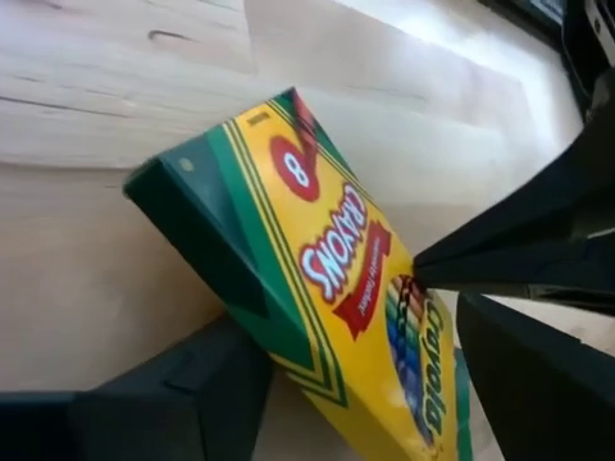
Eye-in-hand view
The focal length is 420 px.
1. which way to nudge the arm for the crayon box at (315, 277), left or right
left
